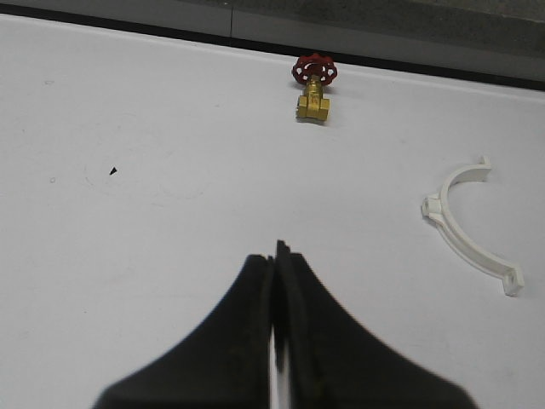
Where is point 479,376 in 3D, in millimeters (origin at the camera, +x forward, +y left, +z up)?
(316, -155, -143)

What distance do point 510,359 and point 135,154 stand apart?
36.9 cm

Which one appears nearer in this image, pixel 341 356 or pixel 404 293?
pixel 341 356

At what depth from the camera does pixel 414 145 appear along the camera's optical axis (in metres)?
0.470

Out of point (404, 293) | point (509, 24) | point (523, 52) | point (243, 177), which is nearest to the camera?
point (404, 293)

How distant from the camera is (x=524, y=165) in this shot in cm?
47.0

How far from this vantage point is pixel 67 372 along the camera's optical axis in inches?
11.18

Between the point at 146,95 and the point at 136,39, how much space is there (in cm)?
10.9

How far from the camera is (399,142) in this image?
1.541ft

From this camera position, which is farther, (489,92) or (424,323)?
(489,92)

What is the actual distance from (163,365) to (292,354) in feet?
0.079

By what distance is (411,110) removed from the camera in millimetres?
508

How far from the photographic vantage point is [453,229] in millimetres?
380

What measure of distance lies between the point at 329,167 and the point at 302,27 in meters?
0.204

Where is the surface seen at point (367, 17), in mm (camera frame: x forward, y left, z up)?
(502, -112, 200)

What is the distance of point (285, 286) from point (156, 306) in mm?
246

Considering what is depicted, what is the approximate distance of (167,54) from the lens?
519 millimetres

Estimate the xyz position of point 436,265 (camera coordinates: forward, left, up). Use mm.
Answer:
(373, -145, -71)

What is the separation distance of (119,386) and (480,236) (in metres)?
0.405

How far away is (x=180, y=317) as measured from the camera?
1.040 feet

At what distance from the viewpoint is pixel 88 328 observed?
0.304m

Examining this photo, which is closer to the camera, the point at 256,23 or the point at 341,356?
the point at 341,356

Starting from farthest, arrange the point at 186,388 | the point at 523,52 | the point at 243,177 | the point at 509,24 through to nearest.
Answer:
the point at 523,52
the point at 509,24
the point at 243,177
the point at 186,388
